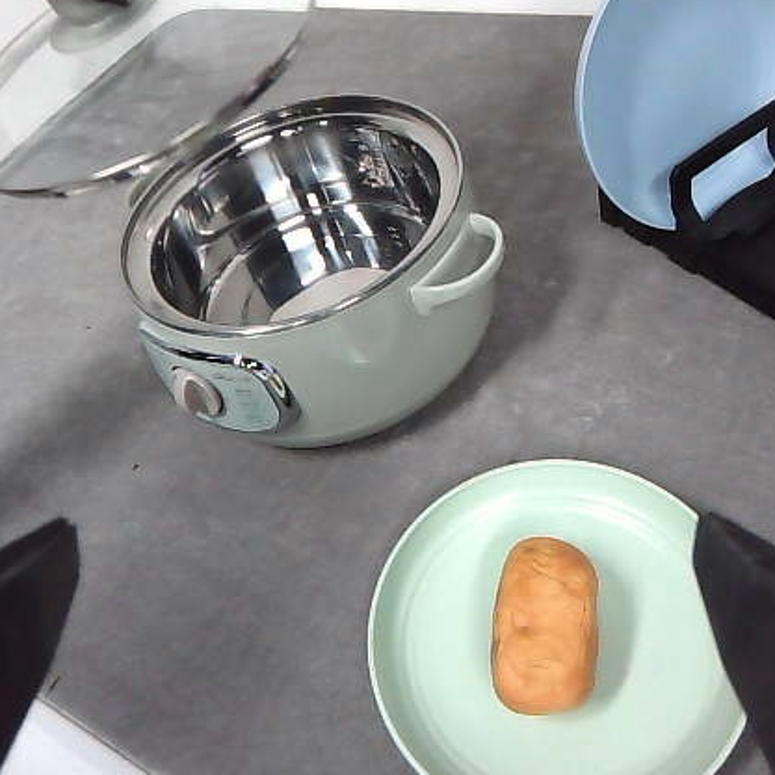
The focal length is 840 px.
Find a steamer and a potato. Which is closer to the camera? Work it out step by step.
Steamer: pixel (305, 270), depth ≈ 67.4 cm
Potato: pixel (545, 627), depth ≈ 41.0 cm
Compare the depths: 41.0 < 67.4
Closer to the camera: potato
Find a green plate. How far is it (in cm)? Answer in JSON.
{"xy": [426, 642], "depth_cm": 46.8}
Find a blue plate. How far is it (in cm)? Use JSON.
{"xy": [694, 56], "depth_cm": 60.1}
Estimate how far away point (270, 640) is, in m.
0.50
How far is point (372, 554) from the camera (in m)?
0.52
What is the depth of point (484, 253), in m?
0.53
